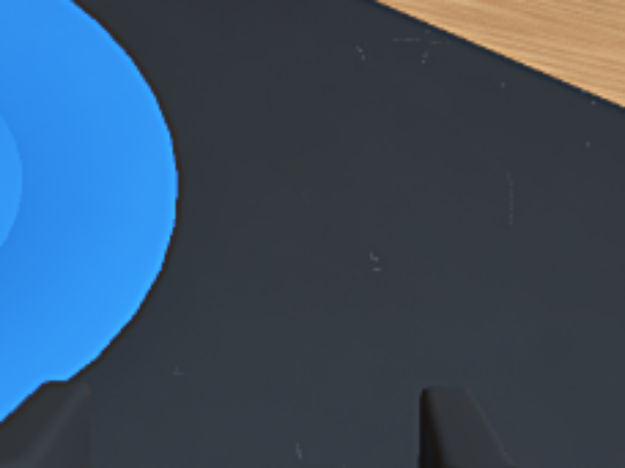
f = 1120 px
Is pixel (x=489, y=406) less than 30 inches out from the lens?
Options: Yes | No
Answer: Yes
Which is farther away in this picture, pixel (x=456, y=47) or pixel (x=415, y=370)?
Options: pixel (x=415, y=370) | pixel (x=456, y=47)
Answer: pixel (x=456, y=47)
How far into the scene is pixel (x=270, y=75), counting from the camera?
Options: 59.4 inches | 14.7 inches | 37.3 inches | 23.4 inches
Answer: 14.7 inches
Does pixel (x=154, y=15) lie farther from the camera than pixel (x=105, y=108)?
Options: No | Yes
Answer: Yes
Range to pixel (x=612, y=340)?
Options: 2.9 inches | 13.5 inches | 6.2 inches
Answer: 13.5 inches
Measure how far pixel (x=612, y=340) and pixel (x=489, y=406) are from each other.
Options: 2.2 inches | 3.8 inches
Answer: 2.2 inches
